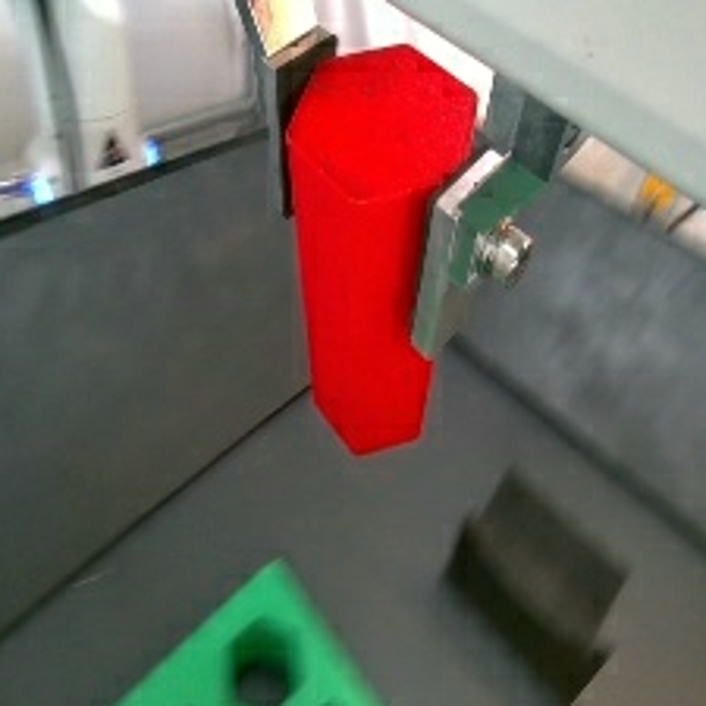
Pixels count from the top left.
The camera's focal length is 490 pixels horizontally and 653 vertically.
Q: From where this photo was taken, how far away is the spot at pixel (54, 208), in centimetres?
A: The spot at pixel (54, 208) sits about 40.3 centimetres away.
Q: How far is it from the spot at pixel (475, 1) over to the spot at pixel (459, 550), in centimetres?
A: Approximately 38.3 centimetres.
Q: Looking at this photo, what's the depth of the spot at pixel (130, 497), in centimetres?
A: 42.0 centimetres.
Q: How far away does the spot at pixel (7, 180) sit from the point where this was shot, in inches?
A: It's roughly 23.4 inches from the lens.
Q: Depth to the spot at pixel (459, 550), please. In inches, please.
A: The spot at pixel (459, 550) sits about 16.3 inches away.
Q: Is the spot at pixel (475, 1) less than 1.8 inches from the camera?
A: no
